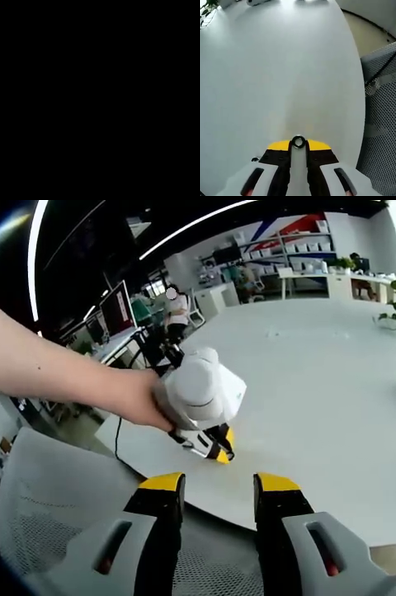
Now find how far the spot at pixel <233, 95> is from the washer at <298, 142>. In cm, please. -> Approximately 13.1 cm
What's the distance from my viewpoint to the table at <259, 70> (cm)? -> Approximately 14.2 cm
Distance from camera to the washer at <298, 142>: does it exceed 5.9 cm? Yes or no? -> Yes
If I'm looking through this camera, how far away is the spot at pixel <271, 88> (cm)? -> Approximately 13.5 cm
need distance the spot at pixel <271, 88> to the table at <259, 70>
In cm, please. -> Approximately 4.0 cm
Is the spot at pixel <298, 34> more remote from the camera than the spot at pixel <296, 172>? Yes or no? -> Yes
